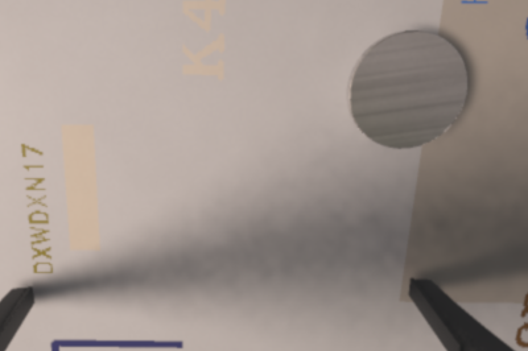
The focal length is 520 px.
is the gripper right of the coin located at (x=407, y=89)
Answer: No.
